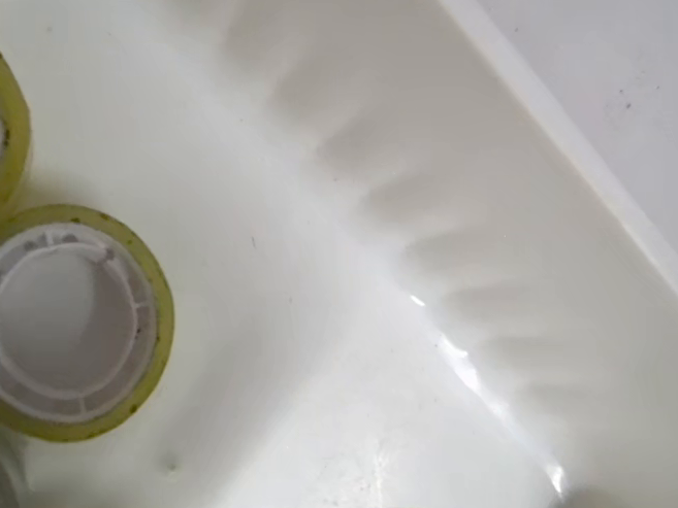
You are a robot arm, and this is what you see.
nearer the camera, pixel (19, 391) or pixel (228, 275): pixel (19, 391)
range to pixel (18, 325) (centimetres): 14
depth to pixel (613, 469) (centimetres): 17
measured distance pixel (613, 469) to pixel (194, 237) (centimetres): 11
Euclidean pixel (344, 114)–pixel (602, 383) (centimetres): 8
